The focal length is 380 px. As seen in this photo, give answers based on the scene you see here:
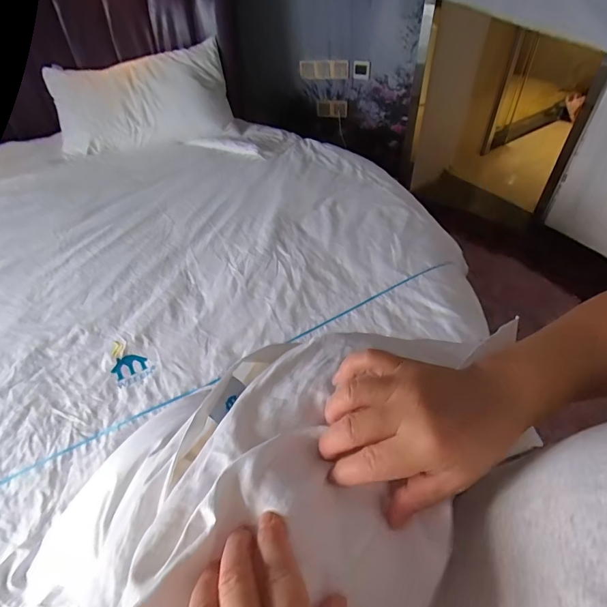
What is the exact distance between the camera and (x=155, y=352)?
0.89 m

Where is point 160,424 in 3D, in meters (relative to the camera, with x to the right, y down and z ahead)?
(-0.233, 0.197, 0.618)

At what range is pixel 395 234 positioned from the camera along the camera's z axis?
1.14 meters

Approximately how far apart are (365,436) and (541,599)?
10.2 centimetres

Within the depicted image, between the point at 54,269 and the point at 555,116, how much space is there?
2.29 metres

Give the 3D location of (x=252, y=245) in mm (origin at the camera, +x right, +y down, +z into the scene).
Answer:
(-152, -172, 1122)

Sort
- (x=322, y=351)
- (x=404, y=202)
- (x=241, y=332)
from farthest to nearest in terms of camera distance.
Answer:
(x=404, y=202) → (x=241, y=332) → (x=322, y=351)

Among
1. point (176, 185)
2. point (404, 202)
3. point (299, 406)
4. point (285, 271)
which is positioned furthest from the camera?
point (176, 185)

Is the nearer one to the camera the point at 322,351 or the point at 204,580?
the point at 204,580

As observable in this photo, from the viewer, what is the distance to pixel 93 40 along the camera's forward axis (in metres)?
1.45

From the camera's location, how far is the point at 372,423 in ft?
0.73

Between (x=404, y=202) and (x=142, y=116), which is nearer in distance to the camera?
(x=404, y=202)

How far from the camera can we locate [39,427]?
75.3 centimetres

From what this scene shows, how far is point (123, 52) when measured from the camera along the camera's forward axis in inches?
59.71

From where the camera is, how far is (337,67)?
1.63 meters

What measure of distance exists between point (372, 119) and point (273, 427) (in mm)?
1776

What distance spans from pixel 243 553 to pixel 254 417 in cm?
8.6

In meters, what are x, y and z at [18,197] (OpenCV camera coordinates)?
(-0.937, -0.349, 1.249)

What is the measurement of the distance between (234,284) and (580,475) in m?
0.90

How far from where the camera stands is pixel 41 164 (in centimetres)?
143.7

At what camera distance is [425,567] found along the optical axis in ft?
0.69

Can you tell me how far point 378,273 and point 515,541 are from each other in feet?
2.89

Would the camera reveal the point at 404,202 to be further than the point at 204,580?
Yes
